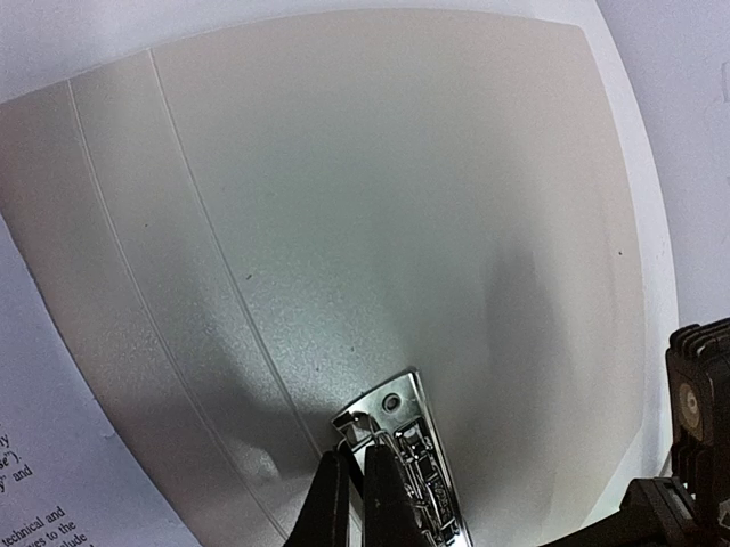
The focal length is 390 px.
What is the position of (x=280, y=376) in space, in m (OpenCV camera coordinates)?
(-0.019, 0.028, 0.096)

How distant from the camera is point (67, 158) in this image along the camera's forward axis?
0.070m

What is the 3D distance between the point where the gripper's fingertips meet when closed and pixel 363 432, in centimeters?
1.7

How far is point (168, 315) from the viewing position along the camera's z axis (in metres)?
0.082

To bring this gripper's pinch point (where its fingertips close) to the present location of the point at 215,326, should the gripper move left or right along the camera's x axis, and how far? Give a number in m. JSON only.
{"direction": "left", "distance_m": 0.033}

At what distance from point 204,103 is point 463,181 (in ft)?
0.304

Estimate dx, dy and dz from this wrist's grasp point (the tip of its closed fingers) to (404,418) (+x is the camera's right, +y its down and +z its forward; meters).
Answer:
(0.017, -0.004, 0.025)

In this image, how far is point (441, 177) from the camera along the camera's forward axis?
13.0 cm

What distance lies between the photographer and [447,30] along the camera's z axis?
14.2cm

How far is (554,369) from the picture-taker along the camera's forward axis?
167mm

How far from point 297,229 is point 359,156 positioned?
0.031m

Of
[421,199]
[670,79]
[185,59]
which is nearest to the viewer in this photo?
[185,59]

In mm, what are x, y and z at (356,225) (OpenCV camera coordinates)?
(1, -12, 110)

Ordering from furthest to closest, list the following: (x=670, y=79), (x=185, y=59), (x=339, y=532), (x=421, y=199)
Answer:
(x=670, y=79)
(x=421, y=199)
(x=185, y=59)
(x=339, y=532)

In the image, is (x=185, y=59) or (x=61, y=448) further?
(x=185, y=59)

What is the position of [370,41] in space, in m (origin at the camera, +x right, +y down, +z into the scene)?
(0.006, -0.077, 0.118)

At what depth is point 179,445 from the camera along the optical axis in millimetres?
80

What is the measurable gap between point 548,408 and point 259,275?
0.151 metres

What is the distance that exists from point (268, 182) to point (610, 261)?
8.79 inches

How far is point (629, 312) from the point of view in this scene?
0.234 metres

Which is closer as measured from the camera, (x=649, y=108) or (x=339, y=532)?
(x=339, y=532)

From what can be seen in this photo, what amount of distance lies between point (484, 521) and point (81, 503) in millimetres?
156

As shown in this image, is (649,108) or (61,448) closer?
(61,448)

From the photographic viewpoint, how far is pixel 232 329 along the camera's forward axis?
90mm

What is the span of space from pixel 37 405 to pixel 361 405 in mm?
88

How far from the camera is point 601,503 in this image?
215mm

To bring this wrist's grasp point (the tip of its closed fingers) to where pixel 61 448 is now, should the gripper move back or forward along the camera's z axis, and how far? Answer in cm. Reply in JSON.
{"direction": "back", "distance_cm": 2.9}
